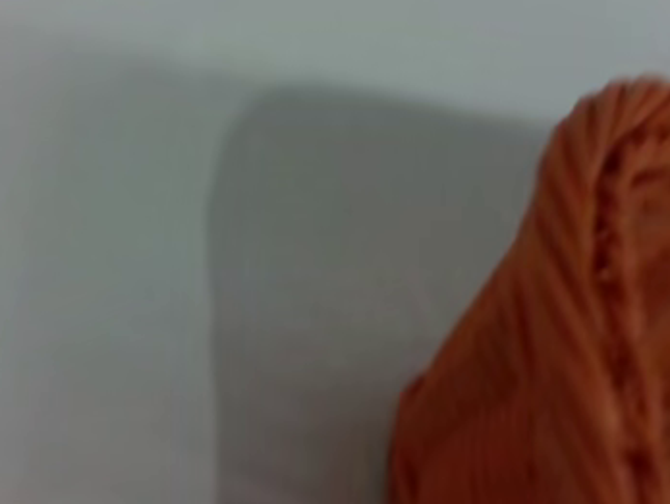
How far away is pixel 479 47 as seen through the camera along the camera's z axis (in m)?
0.325

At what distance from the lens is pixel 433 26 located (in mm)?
315

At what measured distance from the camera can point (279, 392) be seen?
0.825 feet

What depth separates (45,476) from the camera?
0.214 meters

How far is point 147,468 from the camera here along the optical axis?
227 mm
